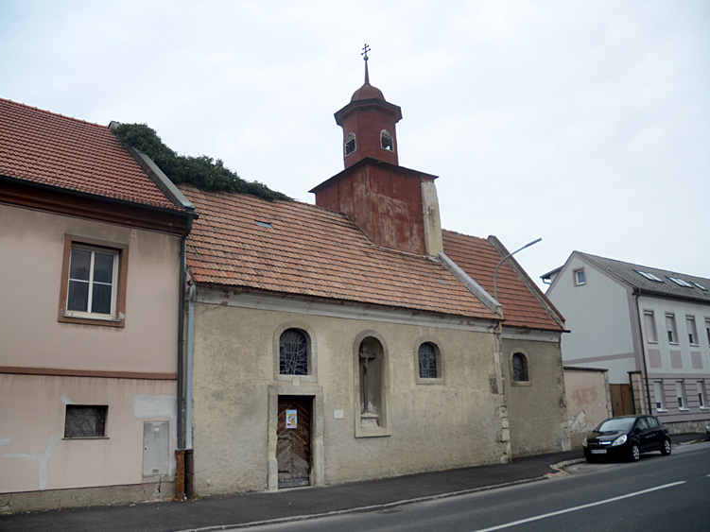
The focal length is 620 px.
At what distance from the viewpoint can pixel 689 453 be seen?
19257 mm

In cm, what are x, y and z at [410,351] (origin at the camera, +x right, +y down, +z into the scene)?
(156, 239, 1740)

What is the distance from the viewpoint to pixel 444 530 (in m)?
8.90

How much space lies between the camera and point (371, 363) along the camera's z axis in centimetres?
1714

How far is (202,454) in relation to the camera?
41.9 ft

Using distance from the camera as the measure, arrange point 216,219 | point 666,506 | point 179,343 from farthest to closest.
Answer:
point 216,219 > point 179,343 > point 666,506

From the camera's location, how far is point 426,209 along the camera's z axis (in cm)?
2262

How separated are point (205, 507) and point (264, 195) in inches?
409

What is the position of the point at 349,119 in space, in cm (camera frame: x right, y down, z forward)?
(-21, -551, 2334)

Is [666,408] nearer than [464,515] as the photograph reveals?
No

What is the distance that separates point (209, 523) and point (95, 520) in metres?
1.83

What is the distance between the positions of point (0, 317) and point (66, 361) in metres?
1.37

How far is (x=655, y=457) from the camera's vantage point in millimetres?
18479

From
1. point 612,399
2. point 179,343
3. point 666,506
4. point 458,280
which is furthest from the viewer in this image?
point 612,399

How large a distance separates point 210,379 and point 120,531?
4297 millimetres

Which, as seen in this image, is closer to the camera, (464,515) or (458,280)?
(464,515)

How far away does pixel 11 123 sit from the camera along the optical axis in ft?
46.6

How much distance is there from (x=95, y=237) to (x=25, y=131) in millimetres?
3825

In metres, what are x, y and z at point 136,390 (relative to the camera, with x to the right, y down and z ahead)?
(-4.29, 2.45, 12.21)

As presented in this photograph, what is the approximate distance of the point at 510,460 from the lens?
19083 mm

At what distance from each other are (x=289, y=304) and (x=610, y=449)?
10.2 metres

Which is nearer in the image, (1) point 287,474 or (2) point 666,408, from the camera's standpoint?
(1) point 287,474

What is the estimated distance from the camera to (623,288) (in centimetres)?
3019
